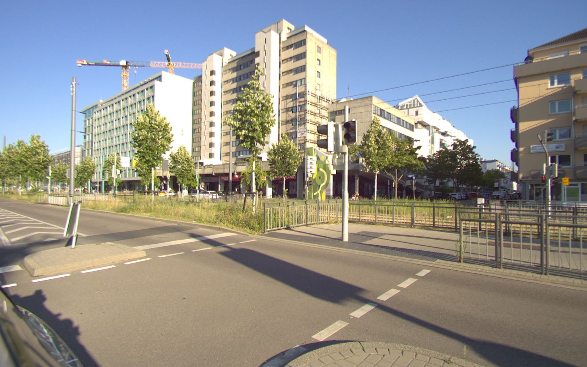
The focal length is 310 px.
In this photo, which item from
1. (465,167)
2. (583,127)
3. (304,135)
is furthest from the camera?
(465,167)

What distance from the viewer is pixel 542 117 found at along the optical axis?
32.3 meters

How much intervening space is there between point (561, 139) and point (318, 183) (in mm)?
28582

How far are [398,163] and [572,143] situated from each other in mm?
17496

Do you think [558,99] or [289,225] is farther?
[558,99]

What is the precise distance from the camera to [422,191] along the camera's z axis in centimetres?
6504

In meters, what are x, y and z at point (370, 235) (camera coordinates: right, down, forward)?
(2.44, 1.53, 9.13)

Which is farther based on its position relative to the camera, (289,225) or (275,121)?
(275,121)

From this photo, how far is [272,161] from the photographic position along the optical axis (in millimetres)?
27109

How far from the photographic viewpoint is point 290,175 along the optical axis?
92.8ft

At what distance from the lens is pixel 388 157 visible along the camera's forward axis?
21917 millimetres

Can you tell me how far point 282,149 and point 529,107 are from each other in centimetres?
2771

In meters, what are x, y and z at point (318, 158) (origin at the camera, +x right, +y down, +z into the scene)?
(4.60, -3.63, 47.19)

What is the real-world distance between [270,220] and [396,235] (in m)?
3.97

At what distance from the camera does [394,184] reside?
143 feet

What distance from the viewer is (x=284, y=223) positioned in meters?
10.5

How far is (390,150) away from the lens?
21.9 meters

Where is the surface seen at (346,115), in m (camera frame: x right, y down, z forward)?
(1.50, -1.72, 8.00)

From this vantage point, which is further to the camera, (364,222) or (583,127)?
(583,127)

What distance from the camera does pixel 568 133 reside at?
102 ft

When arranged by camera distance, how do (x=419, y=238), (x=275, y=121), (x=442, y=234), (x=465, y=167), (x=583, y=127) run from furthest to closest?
(x=465, y=167)
(x=583, y=127)
(x=275, y=121)
(x=442, y=234)
(x=419, y=238)

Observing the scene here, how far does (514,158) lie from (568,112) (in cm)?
1011

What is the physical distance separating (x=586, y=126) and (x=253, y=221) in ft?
122
